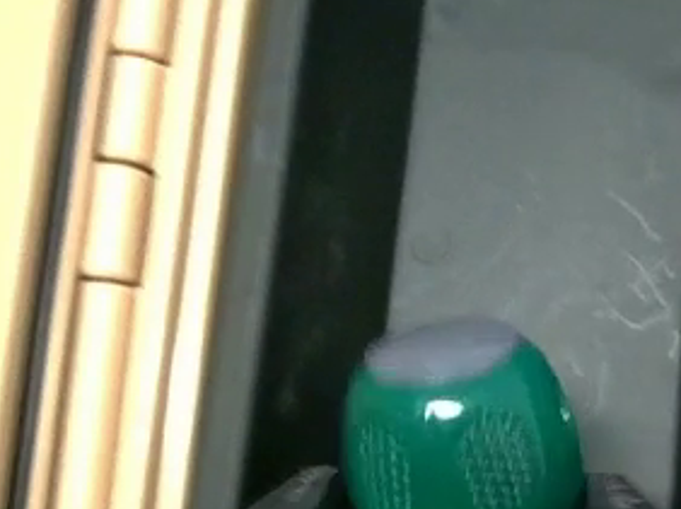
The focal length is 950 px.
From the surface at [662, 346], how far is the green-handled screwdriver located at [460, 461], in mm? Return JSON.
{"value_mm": 70}

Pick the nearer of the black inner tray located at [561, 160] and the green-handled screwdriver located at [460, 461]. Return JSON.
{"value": "green-handled screwdriver"}

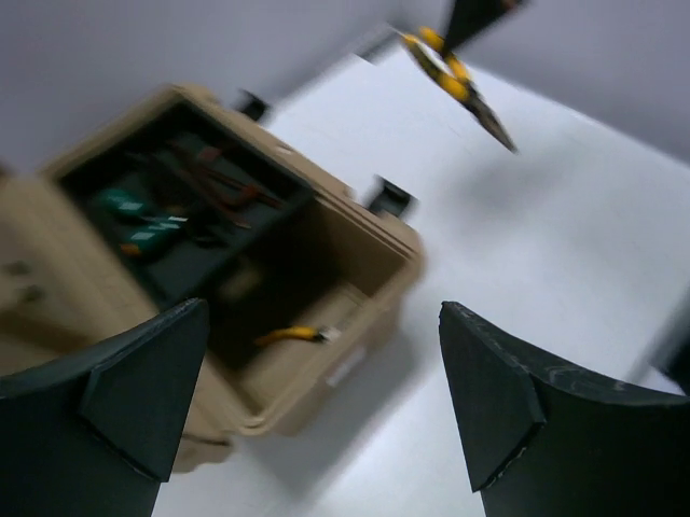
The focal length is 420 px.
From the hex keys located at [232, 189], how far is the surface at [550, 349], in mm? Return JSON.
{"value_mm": 444}

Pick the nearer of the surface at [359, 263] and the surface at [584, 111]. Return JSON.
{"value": "surface at [359, 263]"}

